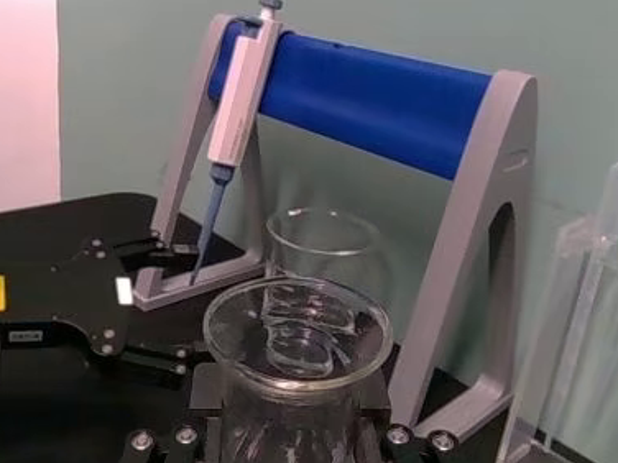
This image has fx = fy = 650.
From the camera, how far is the spot at x=132, y=55 (cm)? 83.6 cm.
From the camera, how far is the spot at x=53, y=307 (cm)? 35.4 cm.
From the camera, how far is the spot at x=360, y=240 (cm)? 54.7 cm.
From the camera, how far is the spot at x=76, y=311 (cm)? 35.8 cm.
From the camera, how far is the spot at x=283, y=13 (cm)? 62.4 cm.
